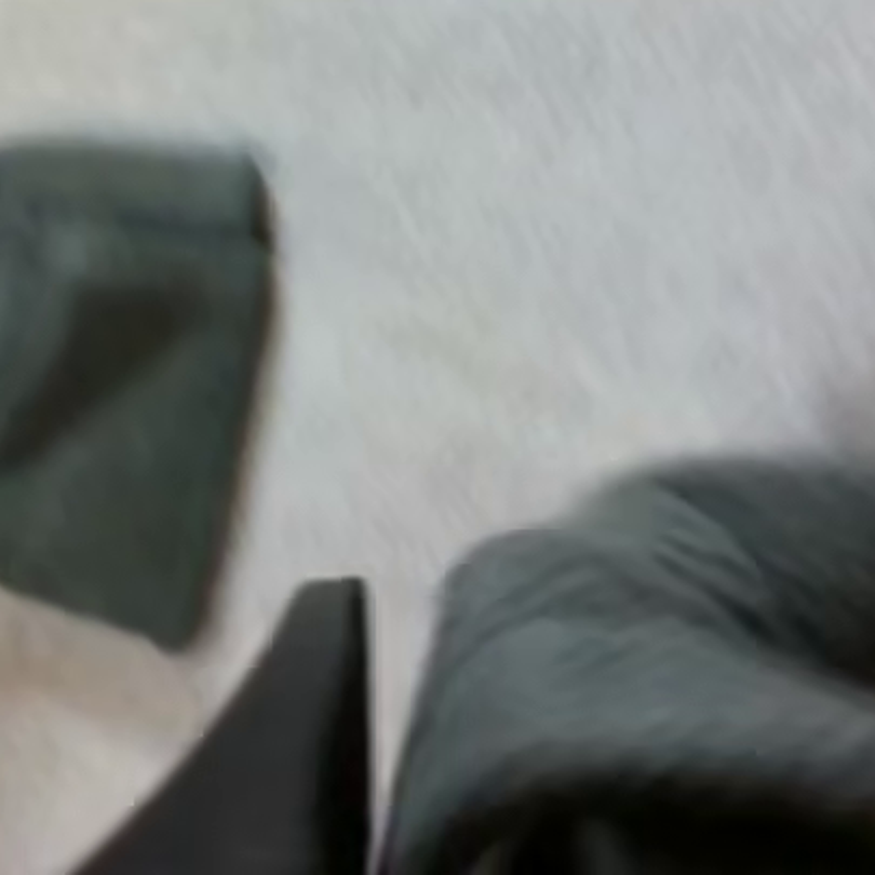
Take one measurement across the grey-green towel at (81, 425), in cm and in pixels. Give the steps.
Actual size ≈ 16.2 cm
Endpoints: (42, 597), (147, 147)
Size in pixels = sqrt((147 - 42)^2 + (597 - 147)^2) = 462 px
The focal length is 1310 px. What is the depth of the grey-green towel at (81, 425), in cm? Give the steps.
Depth = focal length * actual size / size in pixels = 1310 * 16.2 / 462 = 45.9 cm
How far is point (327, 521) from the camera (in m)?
0.412
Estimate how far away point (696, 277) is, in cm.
33.8
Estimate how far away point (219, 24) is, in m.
0.456
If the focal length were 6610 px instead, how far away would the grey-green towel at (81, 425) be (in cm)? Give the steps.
Depth = focal length * actual size / size in pixels = 6610 * 16.2 / 462 = 231.8 cm
